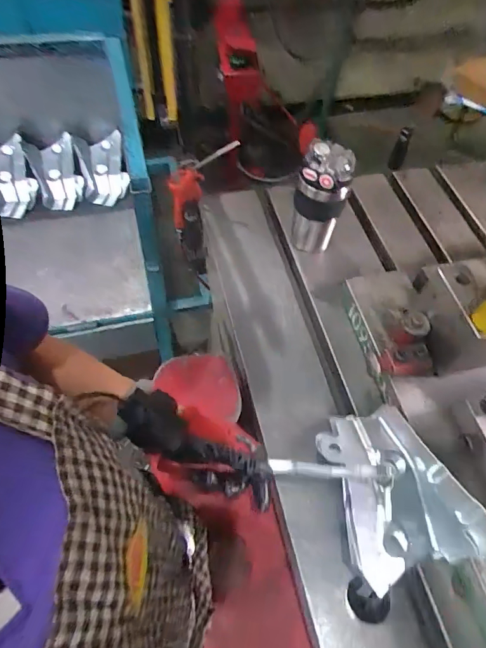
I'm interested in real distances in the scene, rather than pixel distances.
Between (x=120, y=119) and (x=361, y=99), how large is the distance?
1.35 metres

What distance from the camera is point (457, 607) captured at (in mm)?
463

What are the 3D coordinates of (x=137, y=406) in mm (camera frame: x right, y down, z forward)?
(-106, 83, 429)

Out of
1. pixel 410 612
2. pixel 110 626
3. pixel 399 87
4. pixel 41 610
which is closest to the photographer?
pixel 41 610

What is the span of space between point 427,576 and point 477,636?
2.72 inches

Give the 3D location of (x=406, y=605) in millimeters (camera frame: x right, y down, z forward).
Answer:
(181, 313, 474)

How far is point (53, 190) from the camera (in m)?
1.17

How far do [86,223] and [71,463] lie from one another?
42.11 inches

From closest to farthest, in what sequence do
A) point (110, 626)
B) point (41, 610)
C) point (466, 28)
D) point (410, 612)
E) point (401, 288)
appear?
point (41, 610), point (110, 626), point (410, 612), point (401, 288), point (466, 28)

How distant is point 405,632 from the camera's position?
0.47m

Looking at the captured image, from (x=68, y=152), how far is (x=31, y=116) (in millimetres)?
120

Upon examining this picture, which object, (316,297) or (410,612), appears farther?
(316,297)

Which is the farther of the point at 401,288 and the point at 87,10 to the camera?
the point at 87,10

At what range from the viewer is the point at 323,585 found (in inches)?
19.32

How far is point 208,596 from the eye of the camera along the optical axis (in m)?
0.46

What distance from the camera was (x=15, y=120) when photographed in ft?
3.68

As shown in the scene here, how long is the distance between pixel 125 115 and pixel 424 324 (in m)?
0.94

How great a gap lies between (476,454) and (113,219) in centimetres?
103.3

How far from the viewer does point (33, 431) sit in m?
0.24

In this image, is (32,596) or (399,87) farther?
(399,87)

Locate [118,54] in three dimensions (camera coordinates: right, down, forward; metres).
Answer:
(-0.292, -0.634, 1.003)

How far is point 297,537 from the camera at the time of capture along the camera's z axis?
0.52 m

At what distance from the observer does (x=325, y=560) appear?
50.3 cm
